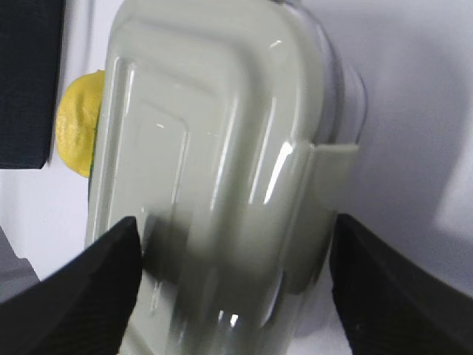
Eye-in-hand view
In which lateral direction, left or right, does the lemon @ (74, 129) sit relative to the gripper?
left
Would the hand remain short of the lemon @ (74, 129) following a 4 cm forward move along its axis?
yep
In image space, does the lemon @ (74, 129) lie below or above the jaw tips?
above
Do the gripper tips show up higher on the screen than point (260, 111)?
nope
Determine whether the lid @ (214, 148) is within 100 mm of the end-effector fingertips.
yep
